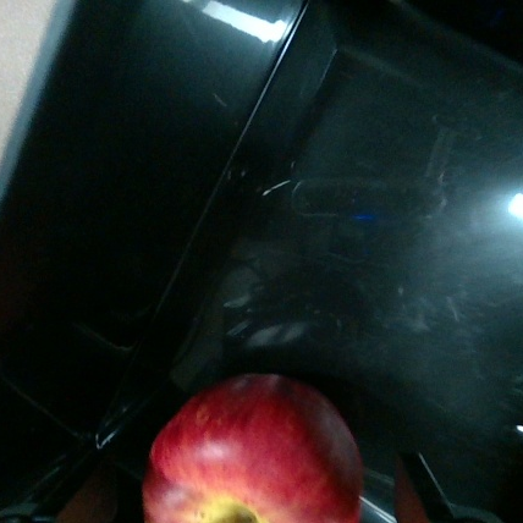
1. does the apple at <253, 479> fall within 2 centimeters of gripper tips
No
